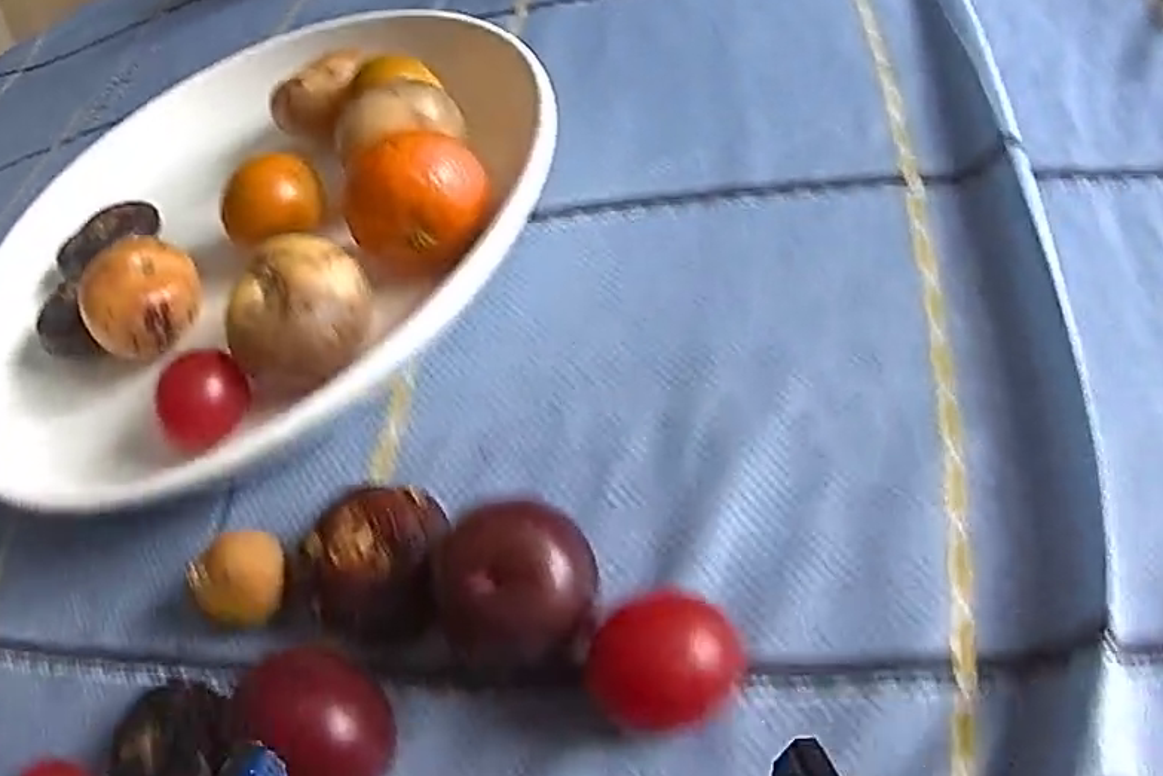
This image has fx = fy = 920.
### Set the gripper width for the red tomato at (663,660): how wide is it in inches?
approximately 1.2 inches

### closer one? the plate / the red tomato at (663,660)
the red tomato

